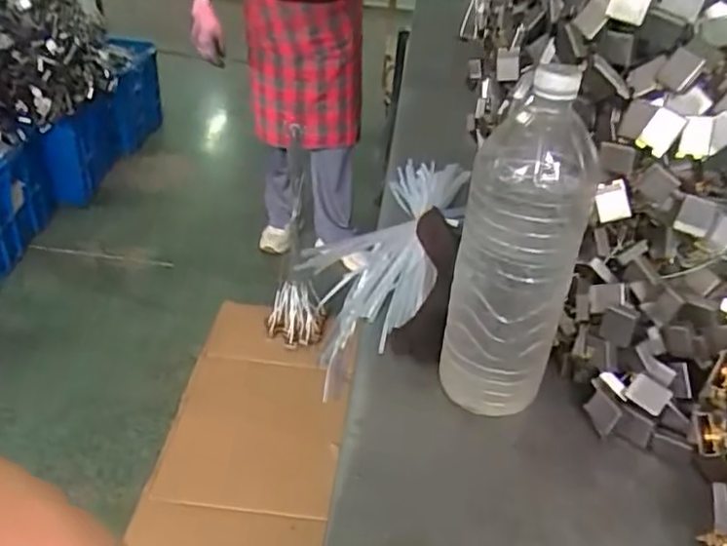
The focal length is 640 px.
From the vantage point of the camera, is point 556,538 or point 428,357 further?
point 428,357

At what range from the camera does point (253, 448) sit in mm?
1543

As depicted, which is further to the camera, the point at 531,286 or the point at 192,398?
the point at 192,398

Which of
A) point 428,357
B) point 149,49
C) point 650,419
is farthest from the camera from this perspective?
point 149,49

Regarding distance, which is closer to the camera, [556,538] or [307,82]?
[556,538]

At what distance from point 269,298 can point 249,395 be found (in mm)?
335

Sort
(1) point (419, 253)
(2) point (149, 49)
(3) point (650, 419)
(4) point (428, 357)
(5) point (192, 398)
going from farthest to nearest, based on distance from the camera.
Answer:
(2) point (149, 49) → (5) point (192, 398) → (1) point (419, 253) → (4) point (428, 357) → (3) point (650, 419)

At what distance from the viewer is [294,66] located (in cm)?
171.4

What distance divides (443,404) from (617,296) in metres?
0.187

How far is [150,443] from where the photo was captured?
1471 millimetres

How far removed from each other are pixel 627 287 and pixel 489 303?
125 millimetres

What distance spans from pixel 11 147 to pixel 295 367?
106.5 centimetres

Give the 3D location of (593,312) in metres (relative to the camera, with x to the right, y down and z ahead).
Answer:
(0.204, 0.035, 0.572)

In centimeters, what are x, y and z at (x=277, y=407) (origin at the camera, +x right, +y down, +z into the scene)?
(-21.5, 33.3, 160.1)

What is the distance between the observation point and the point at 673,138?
55.3cm

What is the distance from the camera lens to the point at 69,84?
2.032m

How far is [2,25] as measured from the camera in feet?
6.066

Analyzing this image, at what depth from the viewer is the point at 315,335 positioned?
1.739 metres

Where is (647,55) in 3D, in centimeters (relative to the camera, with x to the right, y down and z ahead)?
(25.1, -19.3, 56.9)

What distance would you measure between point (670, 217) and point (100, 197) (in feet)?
6.614

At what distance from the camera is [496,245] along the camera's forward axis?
0.517 meters

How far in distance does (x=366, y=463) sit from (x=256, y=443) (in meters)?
1.045

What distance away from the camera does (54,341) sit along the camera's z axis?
171.9cm
